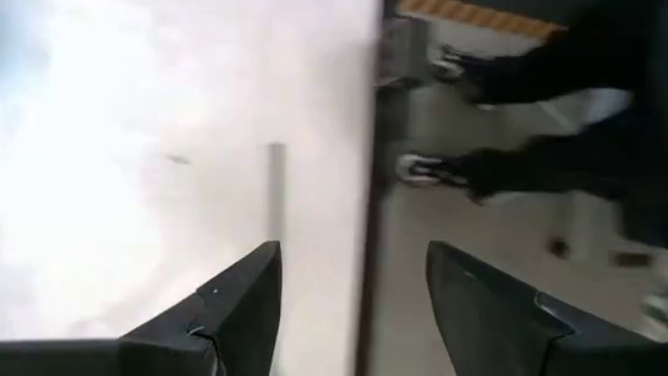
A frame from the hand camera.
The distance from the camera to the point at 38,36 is 25.6 cm.
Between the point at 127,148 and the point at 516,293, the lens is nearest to the point at 516,293.
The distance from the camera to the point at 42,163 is 25.7 cm.
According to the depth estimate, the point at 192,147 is 28.7 cm from the camera.
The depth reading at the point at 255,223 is 30.2 cm.
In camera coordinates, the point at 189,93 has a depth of 28.6 cm.
